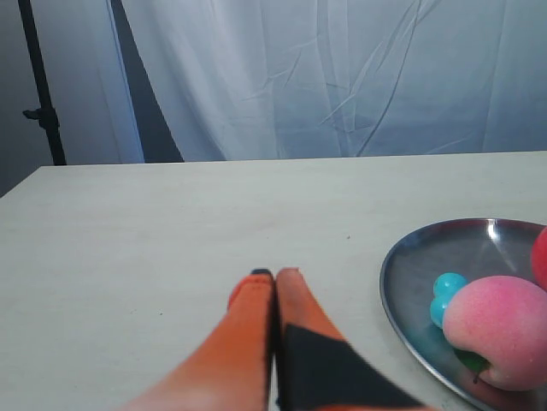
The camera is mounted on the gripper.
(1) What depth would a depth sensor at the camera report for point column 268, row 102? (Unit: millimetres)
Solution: 798
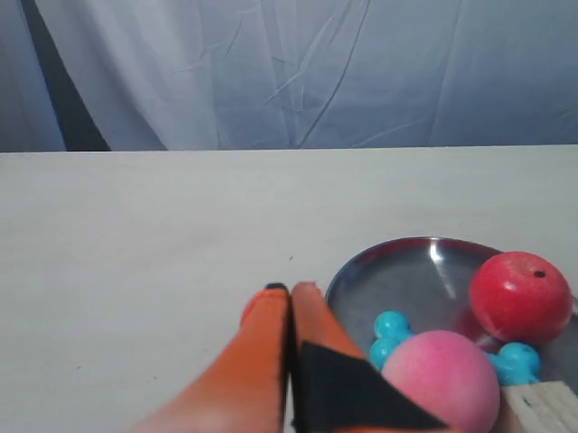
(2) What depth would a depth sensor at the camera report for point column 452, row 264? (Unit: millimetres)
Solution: 459
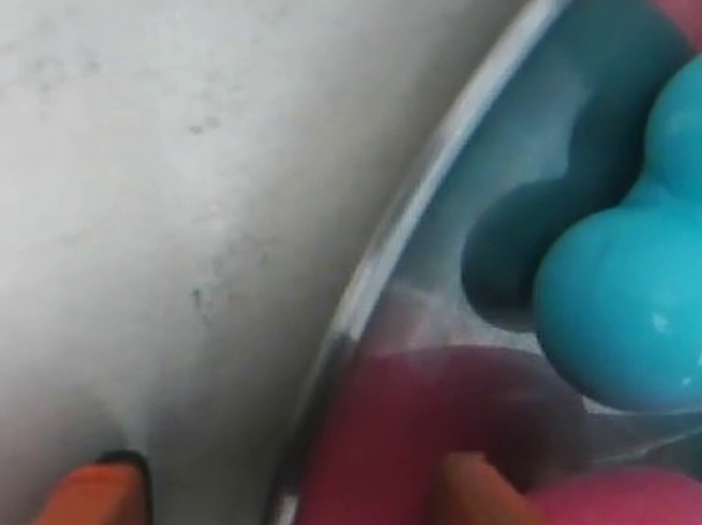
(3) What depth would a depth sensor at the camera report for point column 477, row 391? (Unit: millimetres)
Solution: 133
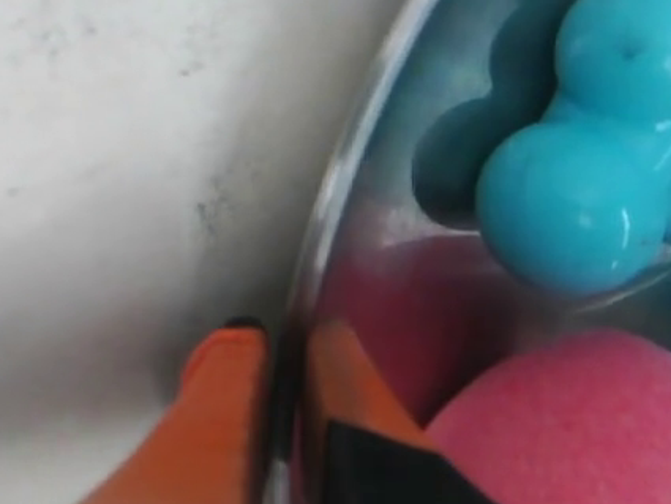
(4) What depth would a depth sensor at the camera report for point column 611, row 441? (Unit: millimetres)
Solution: 122
